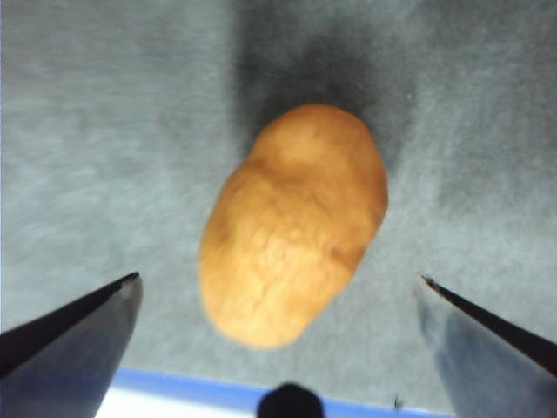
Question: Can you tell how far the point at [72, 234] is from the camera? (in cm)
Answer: 22.0 centimeters.

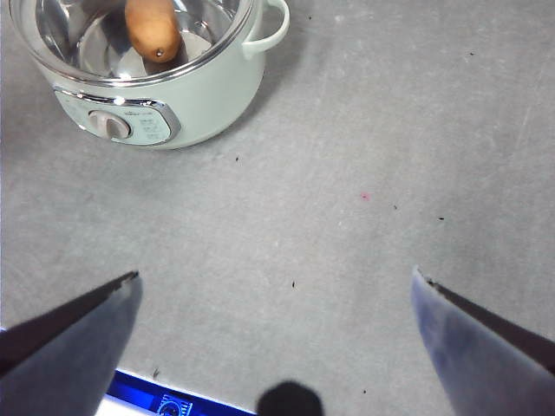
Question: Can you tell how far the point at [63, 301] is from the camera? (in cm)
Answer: 41.7 centimeters.

